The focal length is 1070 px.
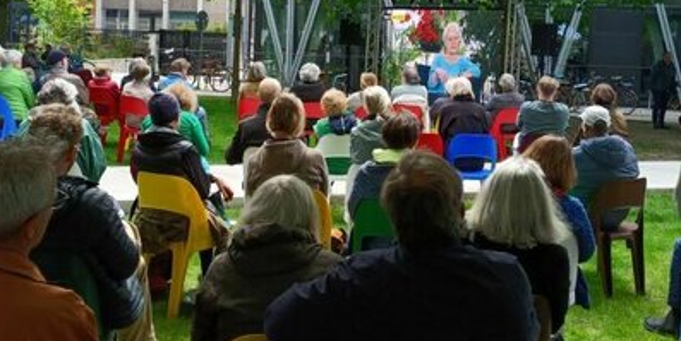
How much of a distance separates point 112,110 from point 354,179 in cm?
741

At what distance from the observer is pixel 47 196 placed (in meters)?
2.98

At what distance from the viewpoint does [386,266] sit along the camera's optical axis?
2.79 metres

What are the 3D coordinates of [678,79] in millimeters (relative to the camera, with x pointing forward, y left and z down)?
(24971, -7856, -2115)

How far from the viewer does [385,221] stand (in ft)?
19.9

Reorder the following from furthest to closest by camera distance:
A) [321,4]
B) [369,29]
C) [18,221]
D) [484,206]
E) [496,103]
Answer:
[321,4] → [369,29] → [496,103] → [484,206] → [18,221]

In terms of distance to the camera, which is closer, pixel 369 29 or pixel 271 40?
pixel 369 29

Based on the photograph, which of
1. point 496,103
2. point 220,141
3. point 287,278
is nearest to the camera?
point 287,278

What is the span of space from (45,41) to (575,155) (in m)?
35.2

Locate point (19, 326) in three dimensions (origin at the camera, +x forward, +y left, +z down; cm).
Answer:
(270, 81, 39)

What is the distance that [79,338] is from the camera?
9.15 feet

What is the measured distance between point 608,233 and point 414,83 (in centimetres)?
554

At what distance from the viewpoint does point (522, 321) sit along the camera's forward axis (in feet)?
9.23

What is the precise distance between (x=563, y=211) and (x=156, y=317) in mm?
2421

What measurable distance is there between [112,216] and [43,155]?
3.19 feet

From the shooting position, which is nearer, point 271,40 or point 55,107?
point 55,107

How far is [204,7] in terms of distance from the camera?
78.7 m

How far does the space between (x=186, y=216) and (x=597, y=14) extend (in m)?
24.5

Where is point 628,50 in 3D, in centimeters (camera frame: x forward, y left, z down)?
(2901, -779, -325)

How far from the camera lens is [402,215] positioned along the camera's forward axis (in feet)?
9.61

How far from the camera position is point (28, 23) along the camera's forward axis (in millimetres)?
44109

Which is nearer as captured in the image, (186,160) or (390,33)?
(186,160)

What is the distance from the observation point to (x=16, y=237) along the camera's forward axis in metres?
2.89
